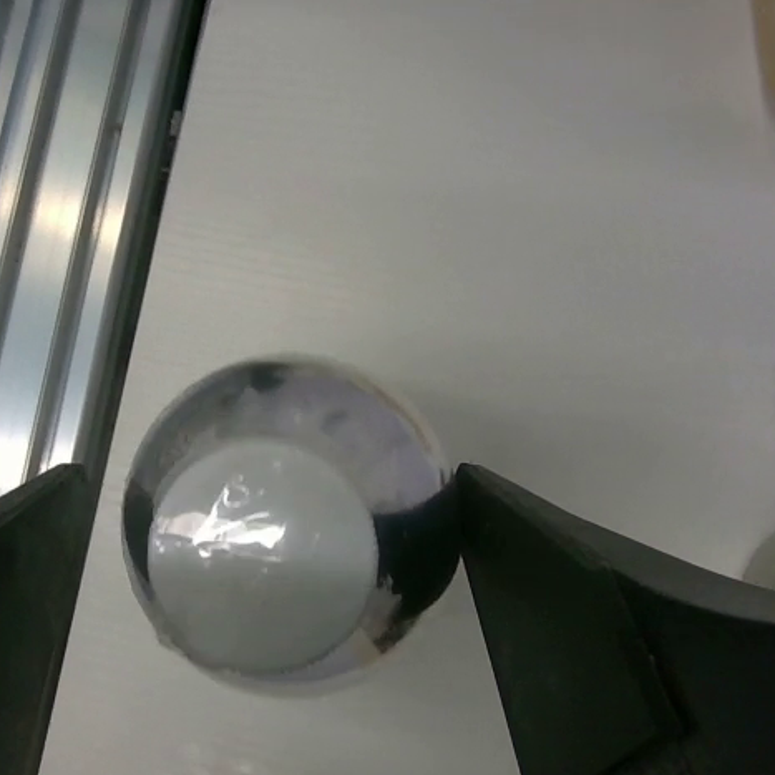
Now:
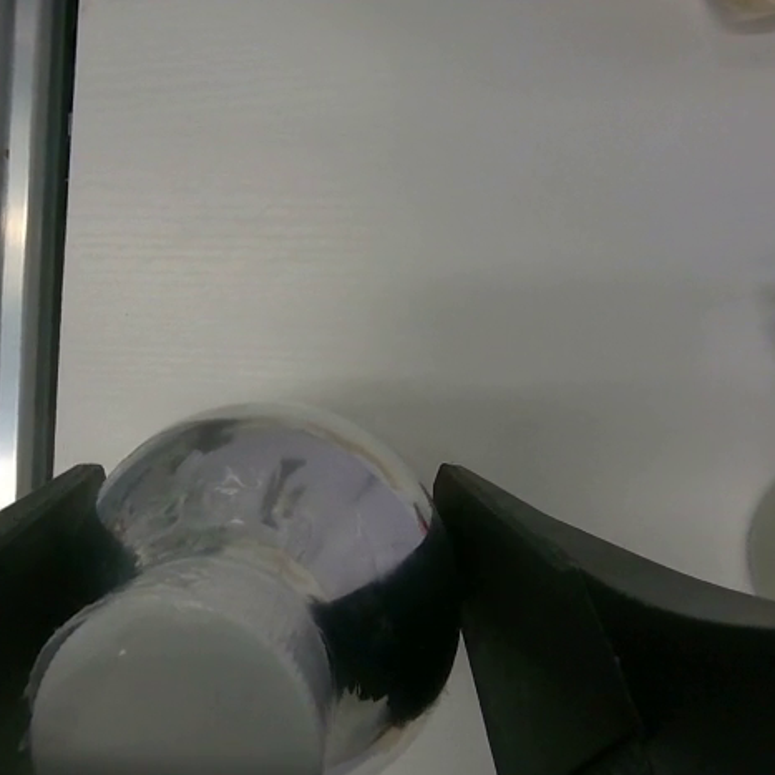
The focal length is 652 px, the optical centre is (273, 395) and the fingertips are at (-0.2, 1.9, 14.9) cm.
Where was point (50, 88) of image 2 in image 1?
[168, 79]
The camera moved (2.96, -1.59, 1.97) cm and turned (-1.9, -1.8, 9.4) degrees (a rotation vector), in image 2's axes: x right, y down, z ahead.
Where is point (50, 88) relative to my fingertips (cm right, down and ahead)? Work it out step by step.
Match in image 1: (168, 79)
Lens distortion: small
With the camera's turn undone = (168, 79) rotated by (1.9, 1.8, -9.4) degrees = (135, 74)
Disparity in x = 135 - 50 = 85 px
Pixels from centre = 135 - 273 = -138 px
Depth = (focal length * move right - pixels from centre * move ahead) / disparity = (652 * 2.96 - (-138) * 1.97) / 85 = (1929.92 - (-271.86)) / 85 = 2201.78 / 85 = 25.9 cm
Right of the camera ≈ -9.0 cm
Down from the camera ≈ -12.3 cm
From the fingertips = (right, down, depth) - fingertips = (-9.0, -12.3, 25.9) - (-0.2, 1.9, 14.9) = (-8.8, -14.2, 11.0) cm
If I closed now, would that point be between the fingertips? no
